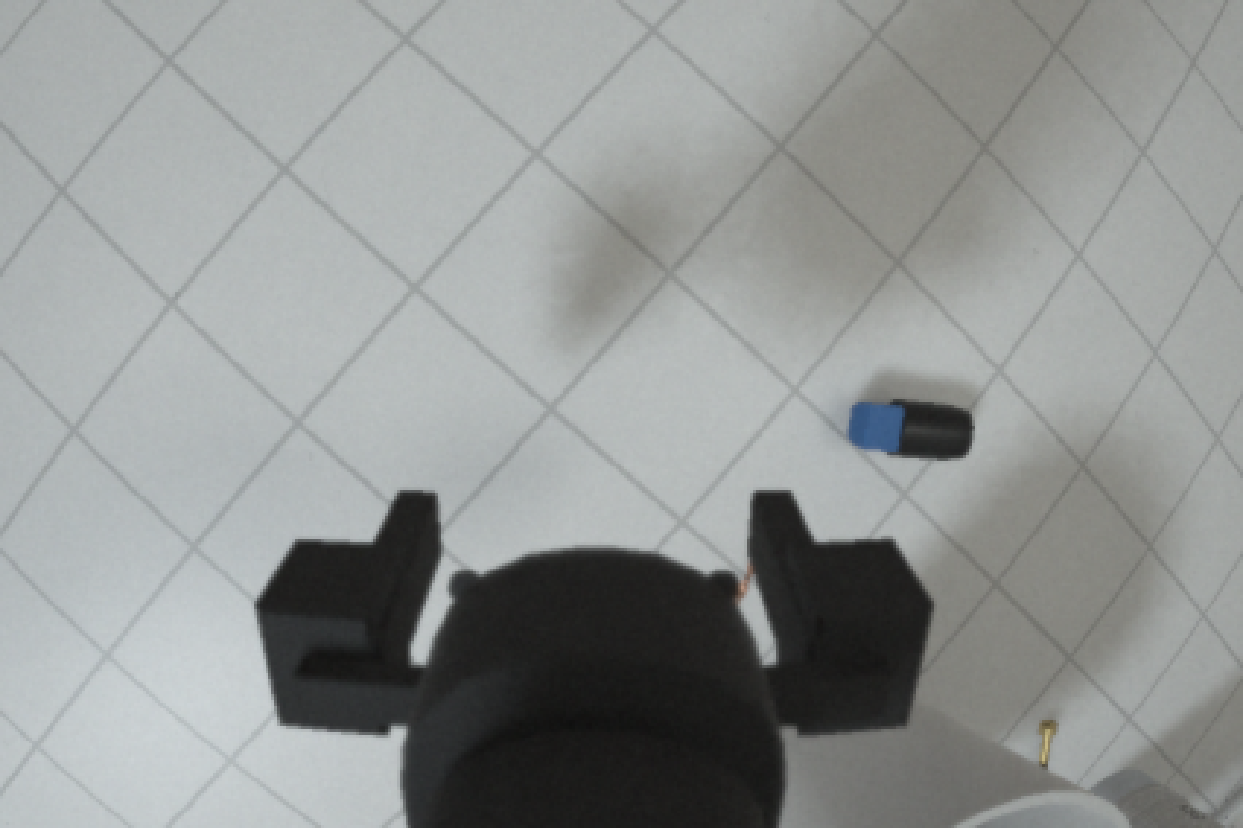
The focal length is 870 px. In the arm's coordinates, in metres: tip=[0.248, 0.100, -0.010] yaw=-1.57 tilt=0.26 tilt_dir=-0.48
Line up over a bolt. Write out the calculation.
Bolt: pixel (1046, 739)
Going straight down, the gripper lands at: (564, 463)
Offset right in the picture ≈ 0.173 m
Offset up in the picture ≈ -0.111 m
Picture right, in the arm's axes = (cos(yaw), sin(yaw)) = (cos(-1.57), sin(-1.57)) = (0.001, -1.000)
Picture up, in the arm's axes = (-sin(yaw), cos(yaw)) = (1.000, 0.001)
Move = offset right × picture right + offset up × picture up = 0.173 × (0.001, -1.000) + (-0.111) × (1.000, 0.001) = (-0.111, -0.173) m
Goal = tip + move = (0.248, 0.100) + (-0.111, -0.173) = (0.137, -0.073) m
Distance to move = √((-0.111)² + (-0.173)²) = 0.206 m
Lined up already (within 0.02 m)? 0.206 ≥ 0.02, so no
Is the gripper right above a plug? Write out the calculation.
Plug: pixel (911, 430)
Going straight down, the gripper lands at: (564, 463)
Offset right in the picture ≈ 0.099 m
Offset up in the picture ≈ 0.009 m
Picture right, in the arm's axes = (cos(yaw), sin(yaw)) = (cos(-1.57), sin(-1.57)) = (0.001, -1.000)
Picture up, in the arm's axes = (-sin(yaw), cos(yaw)) = (1.000, 0.001)
Move = offset right × picture right + offset up × picture up = 0.099 × (0.001, -1.000) + 0.009 × (1.000, 0.001) = (0.009, -0.099) m
Goal = tip + move = (0.248, 0.100) + (0.009, -0.099) = (0.257, 0.001) m
Distance to move = √(0.009² + (-0.099)²) = 0.099 m
Lined up (within 0.02 m)? 0.099 ≥ 0.02, so no
